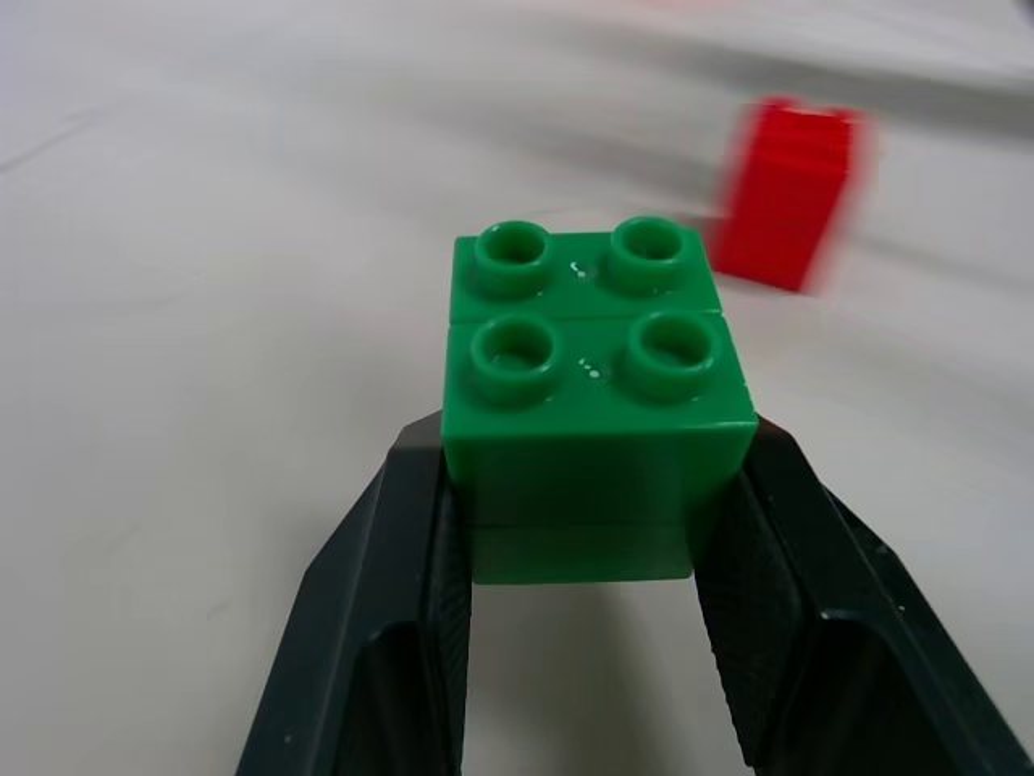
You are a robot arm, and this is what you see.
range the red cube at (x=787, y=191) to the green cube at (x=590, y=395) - 12.6 cm
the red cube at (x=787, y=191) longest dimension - 4.9 cm
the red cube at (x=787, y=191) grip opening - 3.0 cm
